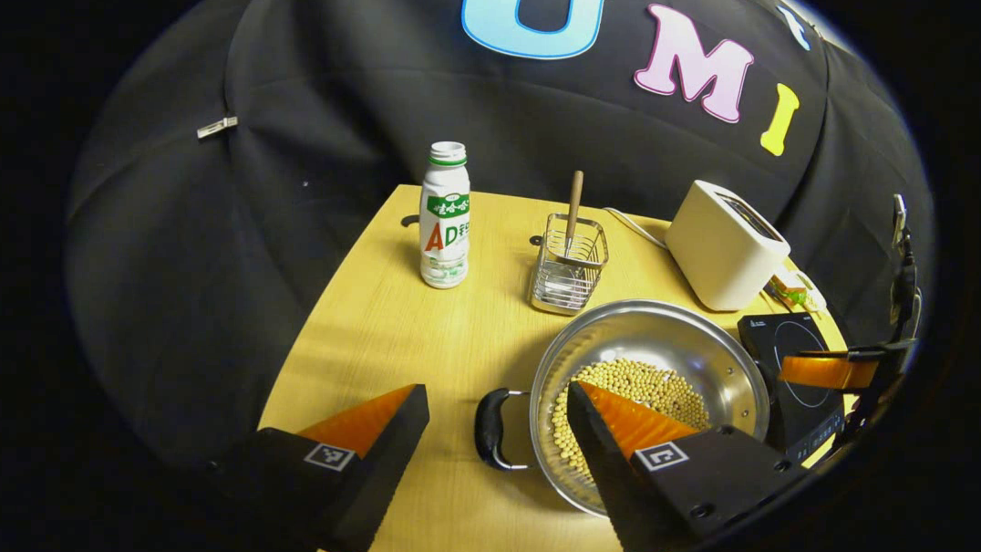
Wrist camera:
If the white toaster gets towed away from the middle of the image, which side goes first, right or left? right
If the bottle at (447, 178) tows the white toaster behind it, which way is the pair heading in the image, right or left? left
